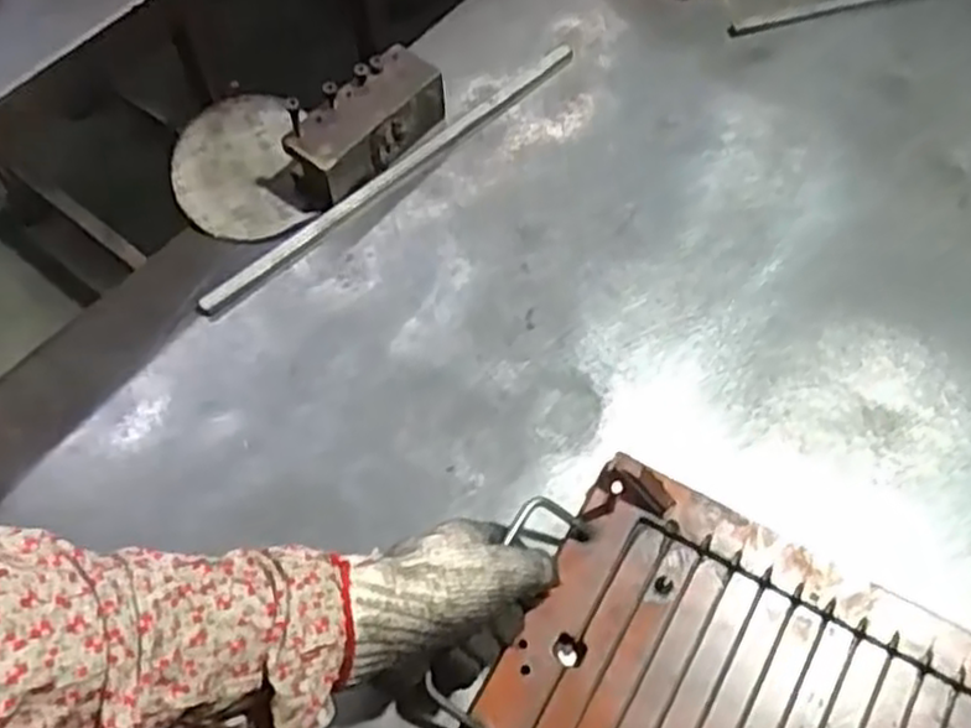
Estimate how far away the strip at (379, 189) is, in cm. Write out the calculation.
Endpoints: (200, 314), (571, 49)
True size ≈ 34.0 cm
Size in pixels = sqrt((571 - 200)^2 + (314 - 49)^2) = 456 px
Focal length ≈ 900 px
Distance = focal length * true size / size in pixels = 900 * 34.0 / 456 = 67.1 cm
